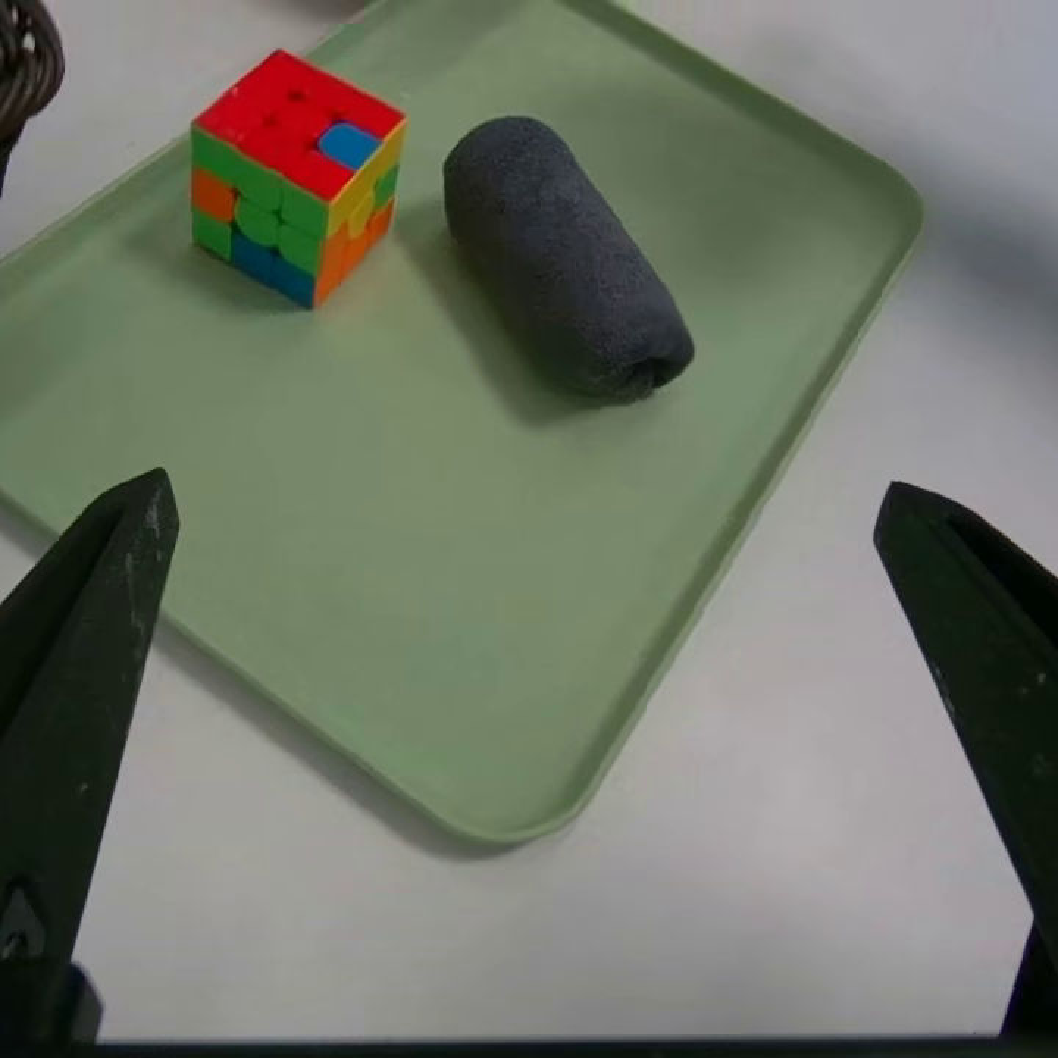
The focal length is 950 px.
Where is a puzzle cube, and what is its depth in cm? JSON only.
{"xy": [293, 177], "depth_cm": 31.2}
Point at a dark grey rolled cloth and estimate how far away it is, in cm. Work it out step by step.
Position in the image: (566, 259)
Edges: (465, 135), (647, 395)
Size in the image = sqrt((647 - 465)^2 + (395 - 135)^2) = 317 px
Real size: about 12.0 cm
Distance = focal length * real size / size in the image = 950 * 12.0 / 317 = 36.0 cm
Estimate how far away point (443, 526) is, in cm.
32.6
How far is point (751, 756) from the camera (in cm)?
30.8
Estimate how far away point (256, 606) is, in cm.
30.1
